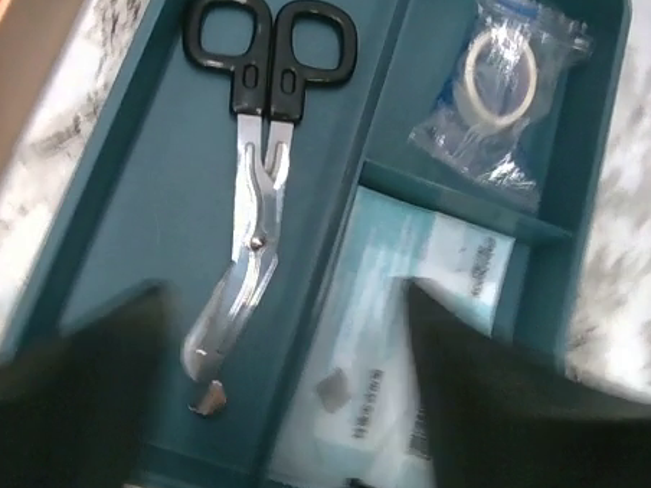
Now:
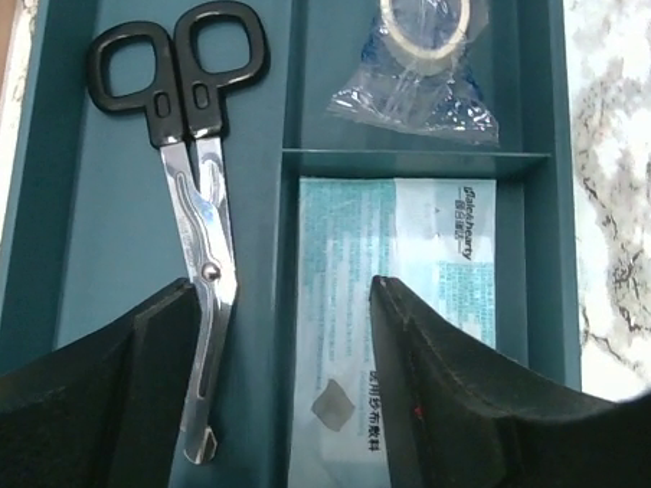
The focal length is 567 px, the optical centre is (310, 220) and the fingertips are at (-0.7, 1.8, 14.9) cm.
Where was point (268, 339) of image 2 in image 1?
[291, 317]
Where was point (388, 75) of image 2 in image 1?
[459, 124]
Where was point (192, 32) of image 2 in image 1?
[294, 20]
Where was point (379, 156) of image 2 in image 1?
[429, 187]
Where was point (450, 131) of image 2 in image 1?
[499, 189]
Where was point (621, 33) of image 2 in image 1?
[626, 151]
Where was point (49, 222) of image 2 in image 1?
[119, 147]
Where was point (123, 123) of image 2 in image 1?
[206, 78]
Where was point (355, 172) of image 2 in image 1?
[405, 194]
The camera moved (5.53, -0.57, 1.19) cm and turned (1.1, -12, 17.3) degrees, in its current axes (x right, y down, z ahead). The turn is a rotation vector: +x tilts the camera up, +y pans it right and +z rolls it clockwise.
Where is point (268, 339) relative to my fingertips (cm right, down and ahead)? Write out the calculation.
Same point in image 1: (291, 317)
Lens distortion: small
Corrected for the turn = (291, 317) rotated by (-1.1, 12, -17.3) degrees = (442, 313)
Parallax in x = 442 - 268 = 174 px
Pixels from centre = 442 - 310 = 132 px
Depth = (focal length * move right - pixels from centre * move ahead) / parallax = (567 * 5.53 - 132 * 1.19) / 174 = (3135.51 - 157.08) / 174 = 2978.43 / 174 = 17.1 cm
Right of the camera = (x - centre x) * depth / focal length = (268 - 310) * 17.1 / 567 = -1.3 cm
Down from the camera = (y - centre y) * depth / focal length = (339 - 220) * 17.1 / 567 = 3.6 cm
From the fingertips = (right, down, depth) - fingertips = (-1.3, 3.6, 17.1) - (-0.7, 1.8, 14.9) = (-0.6, 1.8, 2.2) cm
Between the fingers? no
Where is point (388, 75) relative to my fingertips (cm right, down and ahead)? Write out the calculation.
Same point in image 1: (459, 124)
Lens distortion: small
Corrected for the turn = (459, 124) rotated by (-1.1, 12, -17.3) degrees = (555, 67)
Parallax in x = 555 - 388 = 167 px
Pixels from centre = 555 - 310 = 245 px
Depth = (focal length * move right - pixels from centre * move ahead) / parallax = (567 * 5.53 - 245 * 1.19) / 167 = (3135.51 - 291.55) / 167 = 2843.96 / 167 = 17.0 cm
Right of the camera = (x - centre x) * depth / focal length = (388 - 310) * 17.0 / 567 = 2.3 cm
Down from the camera = (y - centre y) * depth / focal length = (75 - 220) * 17.0 / 567 = -4.3 cm
From the fingertips = (right, down, depth) - fingertips = (2.3, -4.3, 17.0) - (-0.7, 1.8, 14.9) = (3.0, -6.1, 2.1) cm
Between the fingers? no
